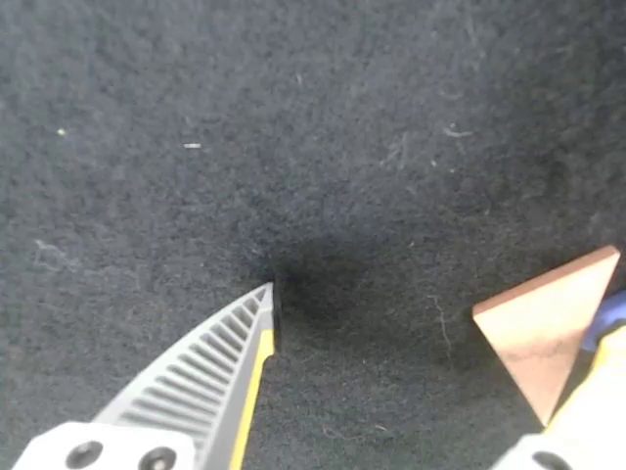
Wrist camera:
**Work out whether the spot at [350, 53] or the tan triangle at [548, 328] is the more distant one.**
the tan triangle at [548, 328]

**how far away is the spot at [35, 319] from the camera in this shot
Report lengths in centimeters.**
12.4 centimeters

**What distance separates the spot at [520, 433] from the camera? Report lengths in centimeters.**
14.8 centimeters

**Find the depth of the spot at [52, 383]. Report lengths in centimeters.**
13.9 centimeters

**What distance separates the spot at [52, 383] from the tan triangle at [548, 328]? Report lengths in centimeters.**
14.5 centimeters

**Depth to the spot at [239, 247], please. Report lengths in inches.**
4.3 inches

